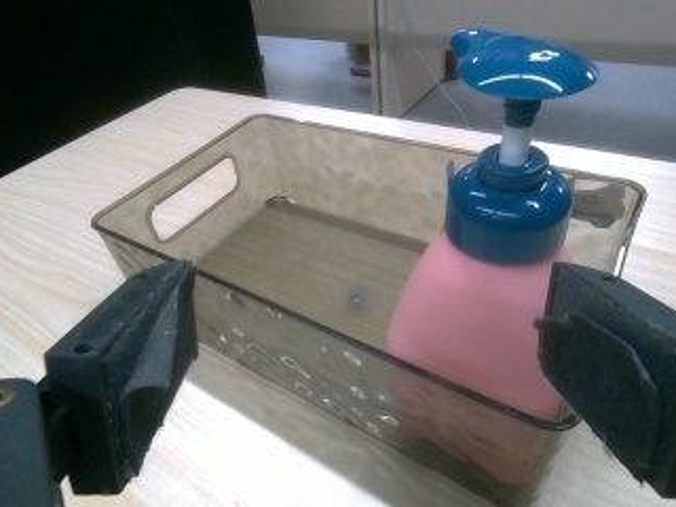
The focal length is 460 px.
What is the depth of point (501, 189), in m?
0.135
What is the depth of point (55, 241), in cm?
38.9
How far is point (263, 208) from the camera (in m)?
0.386
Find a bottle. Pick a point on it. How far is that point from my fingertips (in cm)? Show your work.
Where the fingertips would meet: pixel (360, 288), depth ~ 11.2 cm
Bottle: pixel (472, 298), depth ~ 14.7 cm
Forward = object depth - fingertip depth = 14.7 - 11.2 = 3.5 cm
Right of the fingertips ~ 3.9 cm
Down from the fingertips ~ 0.6 cm
Straight-line distance = sqrt(forward**2 + right**2 + down**2) = sqrt(3.5**2 + 3.9**2 + 0.6**2) = 5.3 cm
